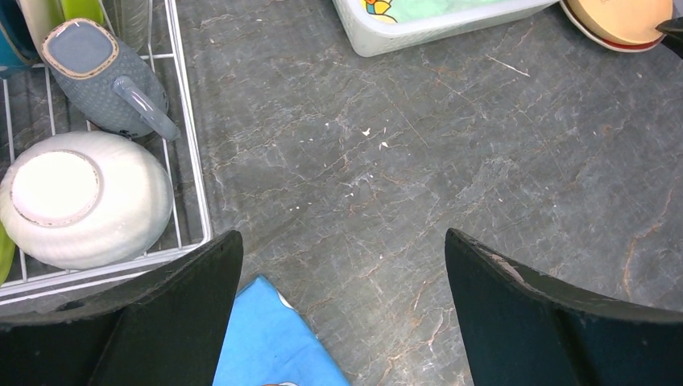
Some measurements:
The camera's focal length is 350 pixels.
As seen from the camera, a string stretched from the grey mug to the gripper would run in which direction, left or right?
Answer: Right.
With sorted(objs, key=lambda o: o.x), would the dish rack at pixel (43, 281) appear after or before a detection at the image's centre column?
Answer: Before.
